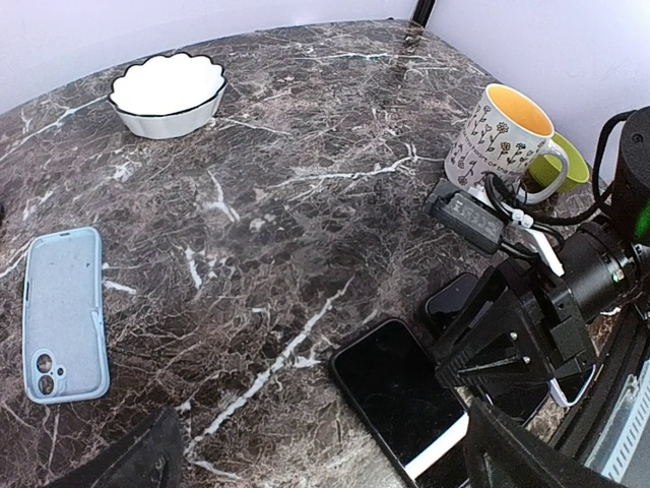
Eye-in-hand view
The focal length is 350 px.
Along the viewing direction, how far away is the spot at pixel <579, 125> (mm)? Spell it out.
five hundred fifty-eight millimetres
For my depth test, please say which of the spot at pixel <72, 267> and the spot at pixel <460, 378> is the farther object.
the spot at pixel <72, 267>
When you look at this photo, can you tell me which of the two, the spot at pixel <547, 33> or the spot at pixel <418, 297>, is positioned farther away from the camera that took it?
the spot at pixel <547, 33>
Next, the distance between the spot at pixel <547, 33> and the spot at pixel <451, 61>. Use mm. Spell it out.
two hundred thirty-six millimetres
Estimate the camera's range to the spot at pixel <394, 201>. Use mm. Spell it out.
three hundred fifty-eight millimetres
